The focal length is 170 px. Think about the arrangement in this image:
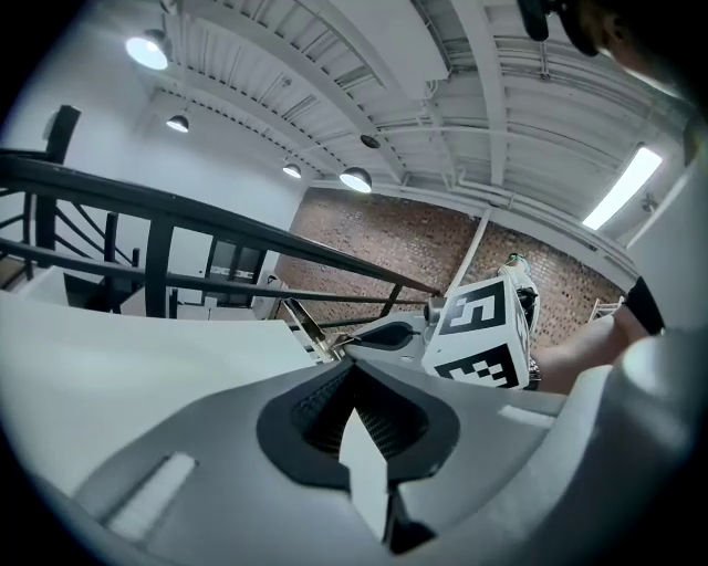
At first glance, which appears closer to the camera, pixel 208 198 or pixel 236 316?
pixel 208 198

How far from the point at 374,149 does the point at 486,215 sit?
2.149 m

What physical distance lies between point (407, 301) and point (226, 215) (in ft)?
5.320

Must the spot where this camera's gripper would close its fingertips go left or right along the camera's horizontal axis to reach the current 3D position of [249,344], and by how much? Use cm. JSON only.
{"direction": "left", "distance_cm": 23.8}

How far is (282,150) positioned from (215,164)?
2210 mm

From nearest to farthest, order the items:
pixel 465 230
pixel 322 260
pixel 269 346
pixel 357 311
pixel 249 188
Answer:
pixel 269 346, pixel 322 260, pixel 465 230, pixel 357 311, pixel 249 188

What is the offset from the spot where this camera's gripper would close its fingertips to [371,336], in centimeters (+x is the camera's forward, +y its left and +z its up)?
(9.8, -1.6, -2.1)

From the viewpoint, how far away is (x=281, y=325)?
1.453 feet

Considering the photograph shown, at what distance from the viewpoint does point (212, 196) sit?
3910 millimetres

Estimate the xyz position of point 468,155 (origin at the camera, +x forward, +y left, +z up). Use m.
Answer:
(1.810, -1.687, 1.811)

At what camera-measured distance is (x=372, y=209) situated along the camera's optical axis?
3738 mm

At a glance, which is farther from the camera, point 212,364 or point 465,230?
point 465,230

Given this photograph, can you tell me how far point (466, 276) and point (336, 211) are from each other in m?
3.650

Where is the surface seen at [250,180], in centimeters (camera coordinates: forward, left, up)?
(444.9, 330.9, 319.0)

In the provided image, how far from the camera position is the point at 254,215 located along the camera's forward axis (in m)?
5.086

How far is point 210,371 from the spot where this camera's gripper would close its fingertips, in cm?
29.7

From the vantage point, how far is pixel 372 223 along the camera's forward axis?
12.027 ft

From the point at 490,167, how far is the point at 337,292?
12.541 feet

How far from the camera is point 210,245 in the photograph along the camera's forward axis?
14.885ft

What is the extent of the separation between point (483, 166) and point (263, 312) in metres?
7.456

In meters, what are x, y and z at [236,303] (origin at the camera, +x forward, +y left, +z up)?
(5.887, 4.690, -0.988)

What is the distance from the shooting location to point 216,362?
0.239m

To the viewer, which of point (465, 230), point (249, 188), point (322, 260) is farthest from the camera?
point (249, 188)

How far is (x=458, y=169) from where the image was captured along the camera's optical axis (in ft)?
6.984

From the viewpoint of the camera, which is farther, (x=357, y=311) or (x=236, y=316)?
(x=236, y=316)

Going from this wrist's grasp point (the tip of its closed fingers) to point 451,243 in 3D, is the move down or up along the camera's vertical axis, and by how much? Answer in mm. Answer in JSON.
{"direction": "up", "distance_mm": 651}

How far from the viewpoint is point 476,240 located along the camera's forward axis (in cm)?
217.6
